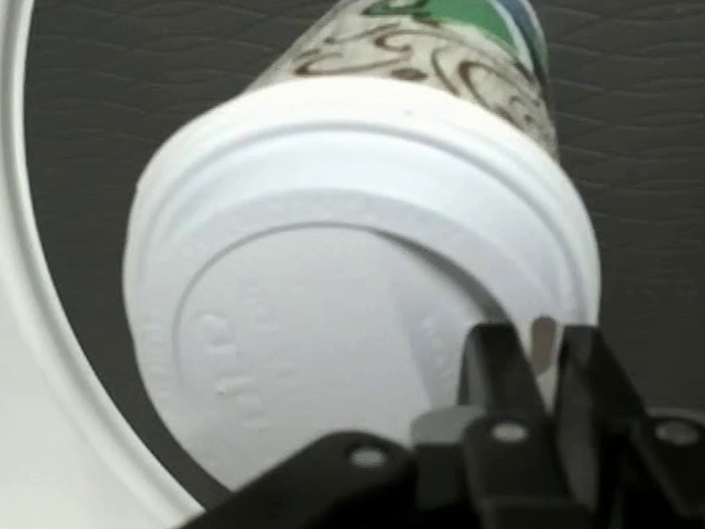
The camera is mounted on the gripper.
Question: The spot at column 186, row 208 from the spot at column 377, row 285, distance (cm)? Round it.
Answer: My estimate is 3 centimetres.

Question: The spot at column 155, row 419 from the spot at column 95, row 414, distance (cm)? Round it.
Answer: My estimate is 2 centimetres.

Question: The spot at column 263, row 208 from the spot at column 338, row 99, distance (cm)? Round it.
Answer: My estimate is 2 centimetres.

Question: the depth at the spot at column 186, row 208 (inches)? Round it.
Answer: Close to 7 inches.

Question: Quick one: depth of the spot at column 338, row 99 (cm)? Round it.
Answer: About 17 centimetres from the camera.

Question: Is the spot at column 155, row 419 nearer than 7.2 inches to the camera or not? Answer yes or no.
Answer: No.

